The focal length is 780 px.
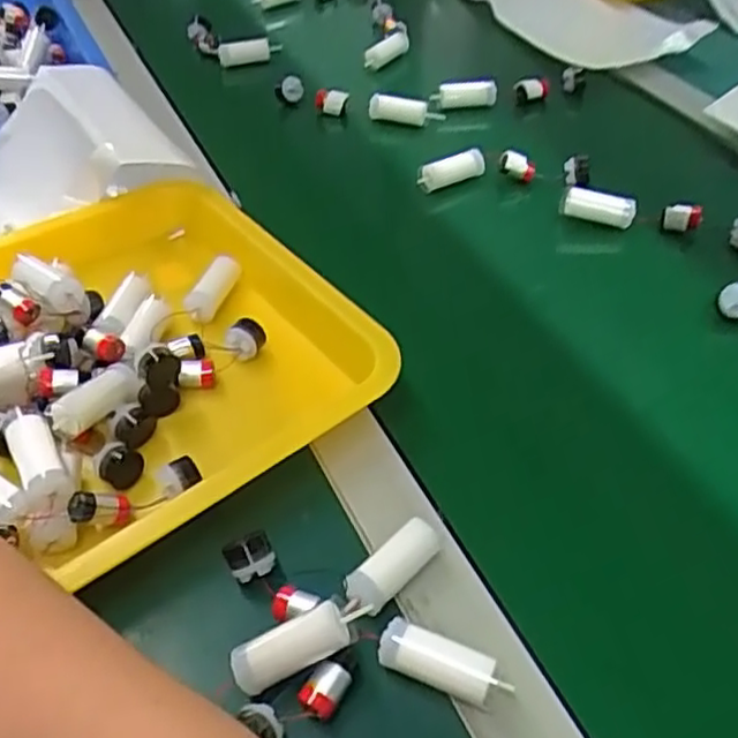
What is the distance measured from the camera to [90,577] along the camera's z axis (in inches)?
13.59

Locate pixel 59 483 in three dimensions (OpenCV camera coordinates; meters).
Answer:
(-0.145, 0.054, 0.364)

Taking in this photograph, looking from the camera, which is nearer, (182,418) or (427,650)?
(427,650)

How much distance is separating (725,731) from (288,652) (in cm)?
53.4

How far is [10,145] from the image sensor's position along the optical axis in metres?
0.602

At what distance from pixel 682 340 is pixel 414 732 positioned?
39.6 centimetres

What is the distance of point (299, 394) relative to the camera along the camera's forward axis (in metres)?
0.424

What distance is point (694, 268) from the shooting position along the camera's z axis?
1.917ft

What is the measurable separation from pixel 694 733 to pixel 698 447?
10.23 inches

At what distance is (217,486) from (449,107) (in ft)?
1.558

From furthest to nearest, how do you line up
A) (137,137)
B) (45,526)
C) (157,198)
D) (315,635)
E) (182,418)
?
(137,137) > (157,198) > (182,418) > (45,526) > (315,635)

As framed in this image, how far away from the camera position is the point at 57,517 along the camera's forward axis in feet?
1.212

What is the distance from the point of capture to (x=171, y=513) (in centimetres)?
36.4

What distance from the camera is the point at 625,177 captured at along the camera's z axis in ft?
2.368

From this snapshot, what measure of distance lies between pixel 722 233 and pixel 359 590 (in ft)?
1.323

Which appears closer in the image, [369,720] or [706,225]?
[369,720]

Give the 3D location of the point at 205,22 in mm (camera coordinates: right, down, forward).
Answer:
(-172, -366, 819)

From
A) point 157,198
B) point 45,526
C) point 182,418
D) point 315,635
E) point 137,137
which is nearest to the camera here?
point 315,635

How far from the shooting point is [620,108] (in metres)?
0.742

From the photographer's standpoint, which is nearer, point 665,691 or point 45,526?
point 45,526

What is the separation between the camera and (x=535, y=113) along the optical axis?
29.61 inches

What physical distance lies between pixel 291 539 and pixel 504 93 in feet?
1.680

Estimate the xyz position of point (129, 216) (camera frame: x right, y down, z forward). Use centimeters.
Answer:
(-17.2, -11.0, 55.7)
